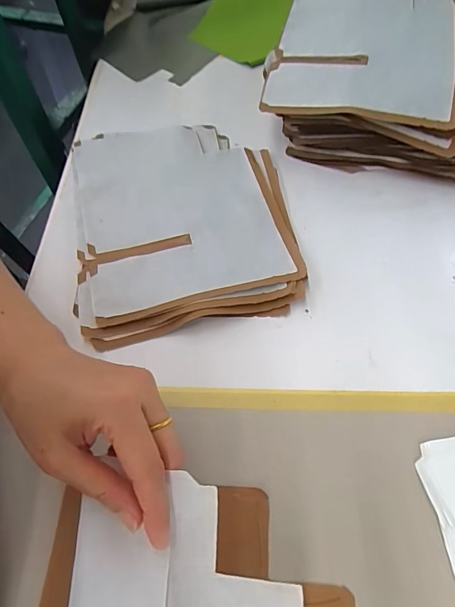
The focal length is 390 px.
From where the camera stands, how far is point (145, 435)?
0.207 metres

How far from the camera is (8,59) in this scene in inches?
21.70

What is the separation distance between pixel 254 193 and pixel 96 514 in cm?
31.8

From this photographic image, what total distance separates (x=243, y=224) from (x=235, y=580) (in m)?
0.295

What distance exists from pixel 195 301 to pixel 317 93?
0.281 m

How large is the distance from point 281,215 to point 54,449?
290 millimetres

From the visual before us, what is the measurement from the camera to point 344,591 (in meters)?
0.246

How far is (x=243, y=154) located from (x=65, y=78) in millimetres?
794

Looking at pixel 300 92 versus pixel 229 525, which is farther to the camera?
pixel 300 92

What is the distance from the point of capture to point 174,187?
1.359 feet

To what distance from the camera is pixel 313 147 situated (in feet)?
1.411

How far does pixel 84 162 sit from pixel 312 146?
25.1 centimetres

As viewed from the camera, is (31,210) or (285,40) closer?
(285,40)

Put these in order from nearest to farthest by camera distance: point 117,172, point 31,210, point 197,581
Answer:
point 197,581, point 117,172, point 31,210

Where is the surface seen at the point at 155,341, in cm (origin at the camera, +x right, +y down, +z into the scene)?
(-6.0, 3.2, 32.9)

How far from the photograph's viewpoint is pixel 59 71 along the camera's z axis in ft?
3.158

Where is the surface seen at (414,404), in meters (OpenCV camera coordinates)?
(0.145, 0.078, 0.303)

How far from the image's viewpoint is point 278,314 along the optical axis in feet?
1.129

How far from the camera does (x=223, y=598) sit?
20.1 cm

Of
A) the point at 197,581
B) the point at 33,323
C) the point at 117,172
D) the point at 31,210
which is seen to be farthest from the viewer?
the point at 31,210

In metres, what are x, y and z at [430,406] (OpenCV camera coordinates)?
(0.157, 0.079, 0.301)

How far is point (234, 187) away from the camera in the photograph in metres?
0.410

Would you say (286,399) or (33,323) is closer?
(33,323)
